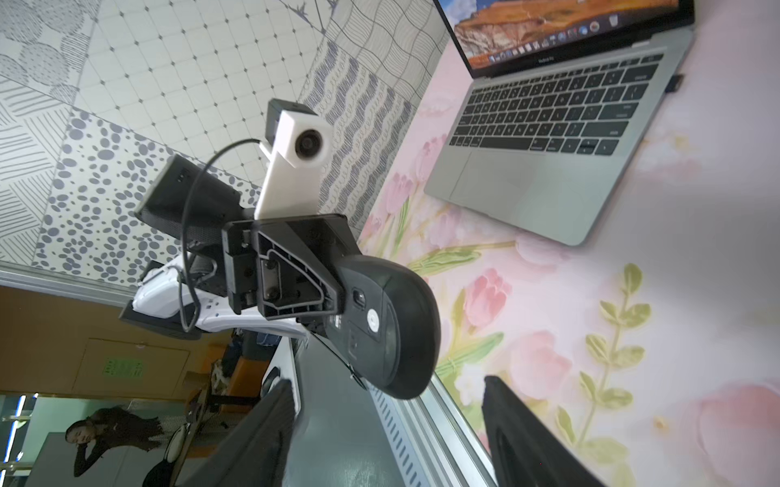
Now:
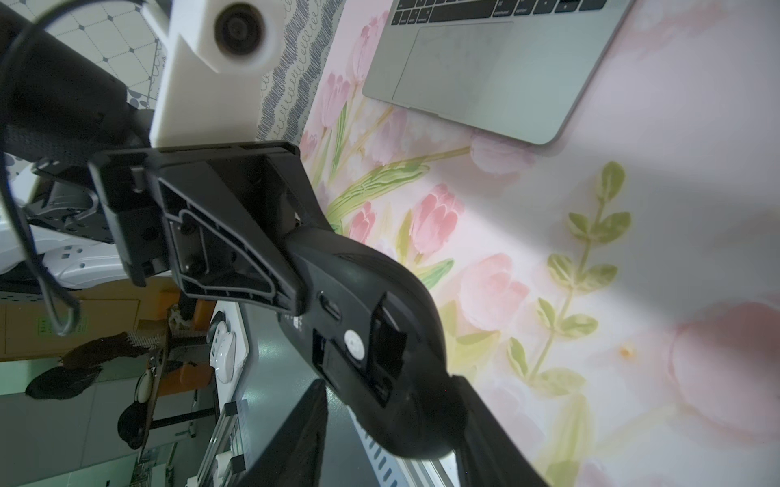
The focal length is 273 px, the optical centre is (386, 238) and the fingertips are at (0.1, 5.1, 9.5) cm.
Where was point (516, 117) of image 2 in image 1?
[552, 223]
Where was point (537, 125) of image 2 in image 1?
[568, 229]
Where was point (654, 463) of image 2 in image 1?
out of view
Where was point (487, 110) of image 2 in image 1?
[528, 215]
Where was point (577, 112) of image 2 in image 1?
[599, 224]
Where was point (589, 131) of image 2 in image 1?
[611, 239]
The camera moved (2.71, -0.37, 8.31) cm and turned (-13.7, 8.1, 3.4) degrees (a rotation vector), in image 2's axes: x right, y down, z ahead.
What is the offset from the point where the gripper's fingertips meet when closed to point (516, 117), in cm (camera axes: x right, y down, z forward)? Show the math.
In image 1: (552, 223)
Lens distortion: small, but non-square pixels can throw off triangulation
Depth: about 23.4 cm
Right of the camera: about 11.2 cm
Down from the camera: about -9.6 cm
From the fingertips = (right, down, depth) - fingertips = (11.2, -9.6, 23.4) - (0.1, 5.1, 9.5) = (11.1, -14.7, 13.9) cm
Would closing now pinch that exact spot? no
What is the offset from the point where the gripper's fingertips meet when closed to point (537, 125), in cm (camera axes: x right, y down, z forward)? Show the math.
In image 1: (568, 229)
Lens distortion: small, but non-square pixels can throw off triangulation
Depth: about 22.0 cm
Right of the camera: about 12.2 cm
Down from the camera: about -8.5 cm
From the fingertips = (right, down, depth) - fingertips = (12.2, -8.5, 22.0) - (0.1, 5.1, 9.5) = (12.1, -13.6, 12.5) cm
Would closing now pinch that exact spot? no
